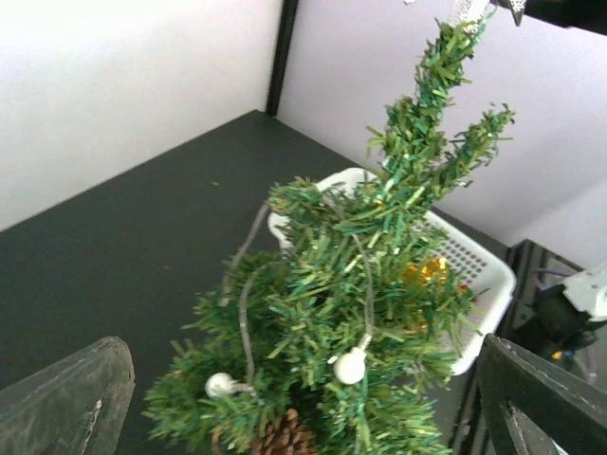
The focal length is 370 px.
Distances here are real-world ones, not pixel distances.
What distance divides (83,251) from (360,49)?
69.5 centimetres

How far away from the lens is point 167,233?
2.113ft

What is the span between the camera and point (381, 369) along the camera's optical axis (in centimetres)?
21.0

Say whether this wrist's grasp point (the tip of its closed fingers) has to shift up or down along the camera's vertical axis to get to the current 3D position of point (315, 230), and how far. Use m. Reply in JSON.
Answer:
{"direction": "up", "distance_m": 0.033}

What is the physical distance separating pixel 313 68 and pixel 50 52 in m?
0.584

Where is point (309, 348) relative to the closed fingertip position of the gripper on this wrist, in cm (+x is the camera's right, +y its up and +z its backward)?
(0.2, -2.8, -9.7)

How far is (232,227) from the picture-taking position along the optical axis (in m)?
0.685

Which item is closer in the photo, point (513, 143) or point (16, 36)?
point (16, 36)

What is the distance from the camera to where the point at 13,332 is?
478mm

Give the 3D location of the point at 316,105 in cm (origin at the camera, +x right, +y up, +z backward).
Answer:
(3.0, 32.5, -97.6)

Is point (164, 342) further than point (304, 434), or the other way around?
point (164, 342)

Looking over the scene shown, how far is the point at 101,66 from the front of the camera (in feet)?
1.870

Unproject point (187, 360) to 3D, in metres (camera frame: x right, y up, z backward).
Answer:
(-0.080, -0.089, -0.251)

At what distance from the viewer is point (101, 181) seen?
2.271 ft

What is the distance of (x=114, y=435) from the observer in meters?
0.087

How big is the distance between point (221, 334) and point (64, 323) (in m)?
0.385

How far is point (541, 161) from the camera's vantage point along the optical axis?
0.757 metres

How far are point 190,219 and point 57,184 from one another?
0.725ft

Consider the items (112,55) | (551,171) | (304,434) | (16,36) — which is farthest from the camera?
(551,171)

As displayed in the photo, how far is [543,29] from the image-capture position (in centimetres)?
64.6

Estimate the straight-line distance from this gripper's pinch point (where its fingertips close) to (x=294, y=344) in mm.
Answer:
103

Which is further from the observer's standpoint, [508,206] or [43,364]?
[508,206]

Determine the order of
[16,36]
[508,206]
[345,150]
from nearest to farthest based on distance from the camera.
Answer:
1. [16,36]
2. [508,206]
3. [345,150]

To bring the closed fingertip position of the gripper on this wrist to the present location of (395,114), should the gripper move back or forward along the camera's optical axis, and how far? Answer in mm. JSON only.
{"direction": "forward", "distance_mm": 60}

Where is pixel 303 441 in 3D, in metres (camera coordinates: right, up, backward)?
(-0.001, -0.131, -0.230)

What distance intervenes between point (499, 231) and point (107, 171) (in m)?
0.860

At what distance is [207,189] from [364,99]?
43.7 centimetres
